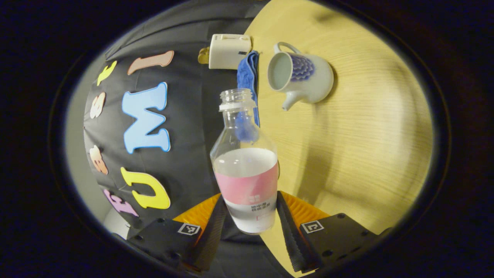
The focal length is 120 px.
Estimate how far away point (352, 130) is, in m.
0.11
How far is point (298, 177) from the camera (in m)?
0.22
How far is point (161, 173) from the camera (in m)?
0.54
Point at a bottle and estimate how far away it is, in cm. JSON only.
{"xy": [244, 155], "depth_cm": 9.4}
